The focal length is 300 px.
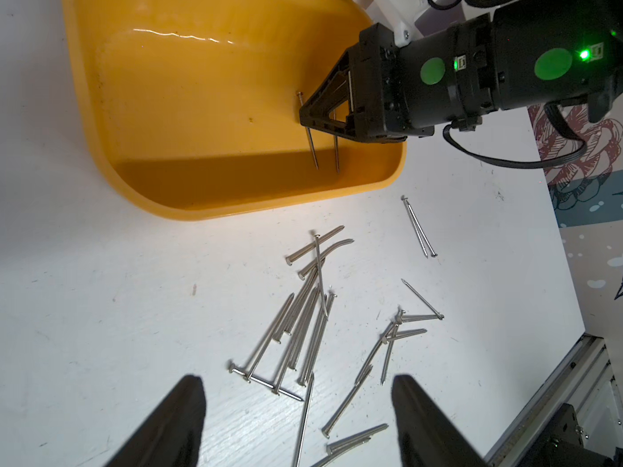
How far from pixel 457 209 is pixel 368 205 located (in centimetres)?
16.7

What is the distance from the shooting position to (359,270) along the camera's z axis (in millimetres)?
313

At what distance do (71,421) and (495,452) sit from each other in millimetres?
463

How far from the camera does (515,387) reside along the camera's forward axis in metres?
0.445

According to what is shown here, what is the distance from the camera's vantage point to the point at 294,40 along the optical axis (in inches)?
10.90

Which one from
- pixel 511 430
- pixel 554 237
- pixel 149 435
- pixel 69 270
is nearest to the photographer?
pixel 149 435

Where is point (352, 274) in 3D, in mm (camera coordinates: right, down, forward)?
(41, 38, 307)

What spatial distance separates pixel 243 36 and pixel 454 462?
29.5 cm

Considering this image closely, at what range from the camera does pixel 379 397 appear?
0.308 meters

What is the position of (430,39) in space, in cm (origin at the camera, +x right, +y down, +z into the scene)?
(7.6, -11.6, 18.9)

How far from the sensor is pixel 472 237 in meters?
0.433

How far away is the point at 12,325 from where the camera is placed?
0.550ft

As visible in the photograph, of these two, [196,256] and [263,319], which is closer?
[196,256]

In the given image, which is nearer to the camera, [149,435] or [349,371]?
[149,435]

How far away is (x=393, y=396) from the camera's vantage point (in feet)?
0.327

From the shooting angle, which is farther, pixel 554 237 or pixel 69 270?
pixel 554 237

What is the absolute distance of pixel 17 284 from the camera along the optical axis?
0.558ft

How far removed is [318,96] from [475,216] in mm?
317

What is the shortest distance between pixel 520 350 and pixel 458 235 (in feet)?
0.656

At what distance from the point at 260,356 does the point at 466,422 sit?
0.944ft

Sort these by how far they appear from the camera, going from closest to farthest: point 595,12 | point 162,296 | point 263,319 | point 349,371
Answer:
1. point 595,12
2. point 162,296
3. point 263,319
4. point 349,371

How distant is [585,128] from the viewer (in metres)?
0.586

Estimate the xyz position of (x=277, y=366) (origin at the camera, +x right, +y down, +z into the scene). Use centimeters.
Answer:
(-2.9, 10.2, 25.3)
